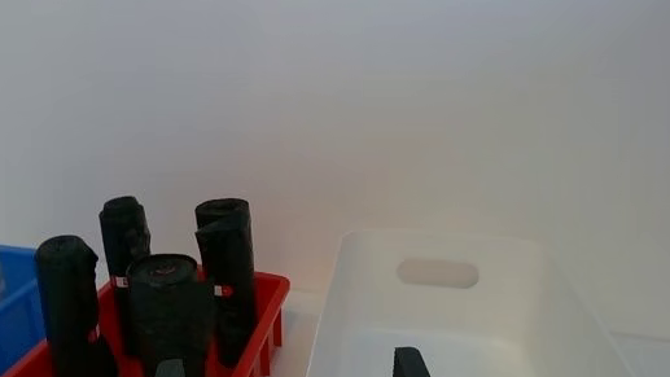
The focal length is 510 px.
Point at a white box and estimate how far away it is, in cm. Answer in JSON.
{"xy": [503, 332], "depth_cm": 50.3}
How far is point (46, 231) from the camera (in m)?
0.71
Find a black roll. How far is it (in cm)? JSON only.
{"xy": [86, 372], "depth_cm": 39.5}
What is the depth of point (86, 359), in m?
0.39
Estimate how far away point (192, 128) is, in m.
0.59
